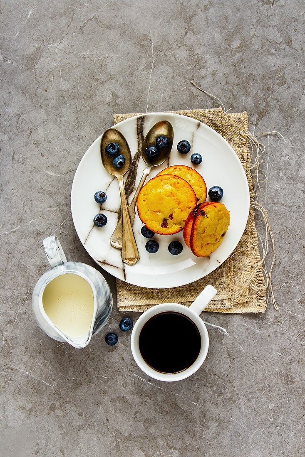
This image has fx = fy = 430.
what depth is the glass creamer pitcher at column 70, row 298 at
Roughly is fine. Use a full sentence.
The depth of the glass creamer pitcher at column 70, row 298 is 18 in.
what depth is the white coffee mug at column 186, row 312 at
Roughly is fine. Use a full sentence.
The depth of the white coffee mug at column 186, row 312 is 18 in.
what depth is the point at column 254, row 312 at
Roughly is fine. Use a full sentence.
The depth of the point at column 254, row 312 is 20 in.
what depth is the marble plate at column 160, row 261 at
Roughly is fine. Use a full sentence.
The depth of the marble plate at column 160, row 261 is 19 in.
